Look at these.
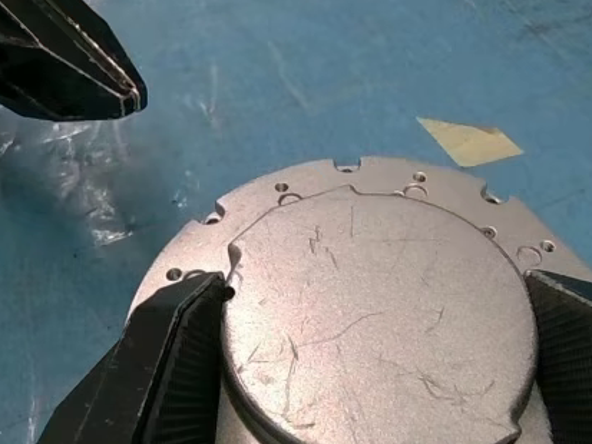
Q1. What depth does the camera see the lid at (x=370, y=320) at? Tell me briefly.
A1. Close to 9.1 centimeters.

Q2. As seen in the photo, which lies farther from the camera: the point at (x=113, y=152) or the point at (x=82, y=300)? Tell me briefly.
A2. The point at (x=113, y=152) is further away.

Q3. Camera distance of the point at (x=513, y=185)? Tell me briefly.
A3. 18.7 centimeters from the camera.

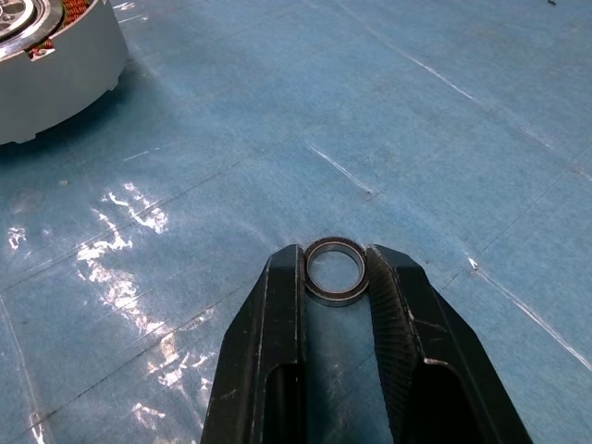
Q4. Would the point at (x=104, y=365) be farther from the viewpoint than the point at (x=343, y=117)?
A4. Nope

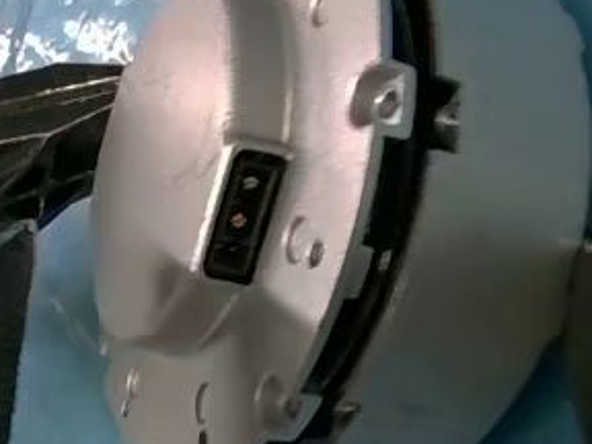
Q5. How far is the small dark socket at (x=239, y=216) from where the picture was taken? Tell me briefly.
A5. That's 9.4 centimeters.

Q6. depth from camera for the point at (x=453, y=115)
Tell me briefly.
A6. It's roughly 8.8 centimeters from the lens.

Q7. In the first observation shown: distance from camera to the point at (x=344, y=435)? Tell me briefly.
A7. Approximately 7.8 centimeters.

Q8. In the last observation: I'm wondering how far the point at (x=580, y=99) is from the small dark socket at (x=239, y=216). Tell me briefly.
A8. Straight line: 4.1 centimeters.

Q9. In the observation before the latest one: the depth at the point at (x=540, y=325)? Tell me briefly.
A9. 10.0 centimeters from the camera.

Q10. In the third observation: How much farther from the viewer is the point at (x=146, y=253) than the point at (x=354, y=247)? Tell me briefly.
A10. 2.5 centimeters behind.

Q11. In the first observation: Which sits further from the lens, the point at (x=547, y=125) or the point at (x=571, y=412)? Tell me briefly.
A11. The point at (x=547, y=125) sits farther back.

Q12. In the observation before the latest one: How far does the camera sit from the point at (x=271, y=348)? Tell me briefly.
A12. Its depth is about 6.4 centimeters.

